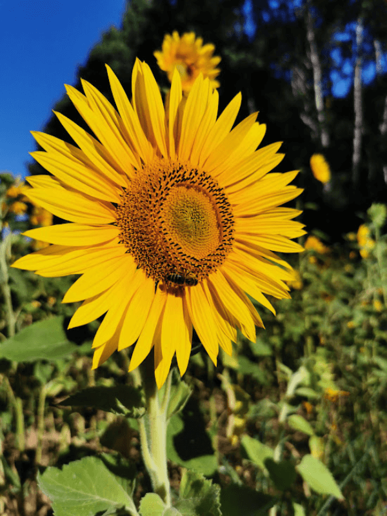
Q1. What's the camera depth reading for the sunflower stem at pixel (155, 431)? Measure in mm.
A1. 354 mm

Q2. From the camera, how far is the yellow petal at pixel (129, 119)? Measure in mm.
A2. 332 mm

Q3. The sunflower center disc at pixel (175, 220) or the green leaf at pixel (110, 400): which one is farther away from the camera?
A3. the sunflower center disc

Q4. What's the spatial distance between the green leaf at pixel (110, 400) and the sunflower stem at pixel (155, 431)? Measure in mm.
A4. 51 mm

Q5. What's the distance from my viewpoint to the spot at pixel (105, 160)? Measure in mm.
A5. 339 mm

